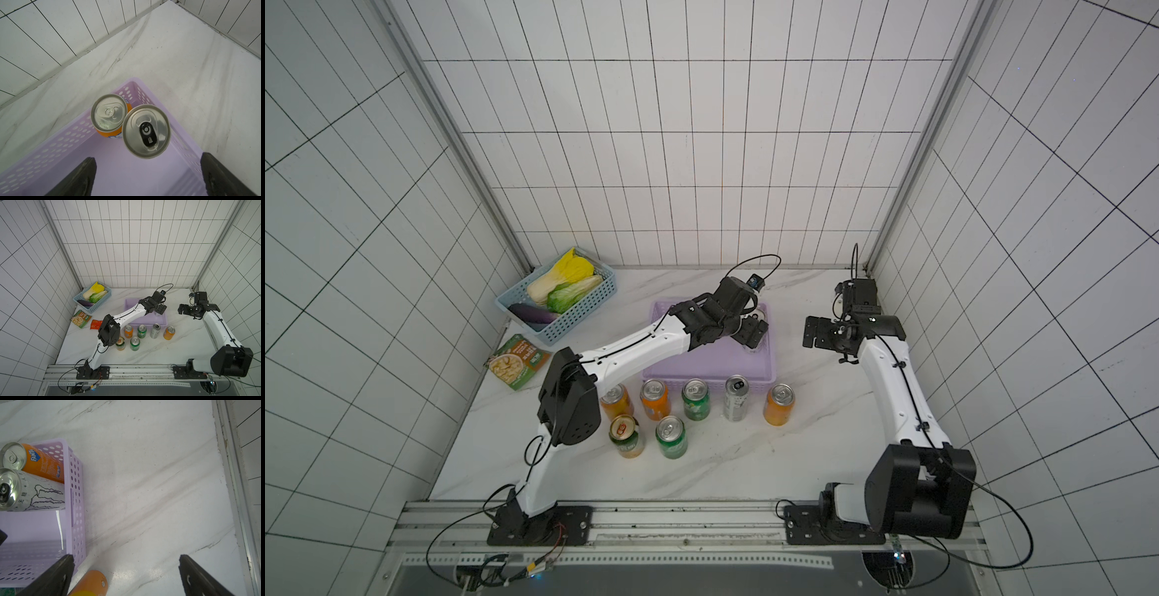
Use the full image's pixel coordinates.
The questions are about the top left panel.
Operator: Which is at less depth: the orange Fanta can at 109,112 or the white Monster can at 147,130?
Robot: the white Monster can
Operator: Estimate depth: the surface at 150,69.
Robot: 29.8 centimeters
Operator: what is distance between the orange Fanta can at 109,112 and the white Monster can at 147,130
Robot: 6.6 centimeters
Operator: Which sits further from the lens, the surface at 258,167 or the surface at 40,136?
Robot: the surface at 40,136
